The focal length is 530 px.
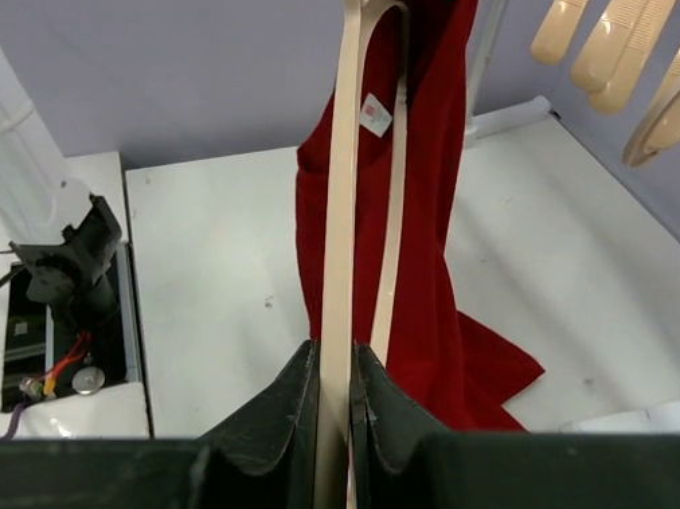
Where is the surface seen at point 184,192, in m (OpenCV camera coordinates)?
(-0.210, -0.083, 0.719)

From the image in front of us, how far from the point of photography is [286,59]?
0.741 m

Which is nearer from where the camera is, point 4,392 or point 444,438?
point 444,438

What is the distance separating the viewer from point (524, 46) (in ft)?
2.809

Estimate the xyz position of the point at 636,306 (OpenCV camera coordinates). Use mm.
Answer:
(358, 63, 637)

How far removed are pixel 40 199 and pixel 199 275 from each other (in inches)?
8.82

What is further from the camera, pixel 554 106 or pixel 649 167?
pixel 554 106

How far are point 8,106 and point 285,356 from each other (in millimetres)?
330

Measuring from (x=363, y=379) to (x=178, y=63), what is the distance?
683 mm

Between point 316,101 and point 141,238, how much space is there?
332mm

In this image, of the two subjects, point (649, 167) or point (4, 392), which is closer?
point (4, 392)

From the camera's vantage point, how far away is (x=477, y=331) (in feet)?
1.855

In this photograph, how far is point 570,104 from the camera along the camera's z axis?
2.986 feet

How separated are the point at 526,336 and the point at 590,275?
0.144 meters

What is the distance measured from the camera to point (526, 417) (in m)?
0.525

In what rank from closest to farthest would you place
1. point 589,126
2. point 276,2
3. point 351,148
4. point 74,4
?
point 351,148 → point 74,4 → point 276,2 → point 589,126

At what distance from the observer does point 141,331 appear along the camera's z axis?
56.2 centimetres

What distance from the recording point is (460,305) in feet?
2.027

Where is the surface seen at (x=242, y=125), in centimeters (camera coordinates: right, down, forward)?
(-14.5, -19.1, 79.3)

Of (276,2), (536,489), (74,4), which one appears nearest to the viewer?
(536,489)

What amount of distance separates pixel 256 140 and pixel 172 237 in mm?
233

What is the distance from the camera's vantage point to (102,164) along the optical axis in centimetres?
73.5

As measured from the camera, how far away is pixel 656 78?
0.753m
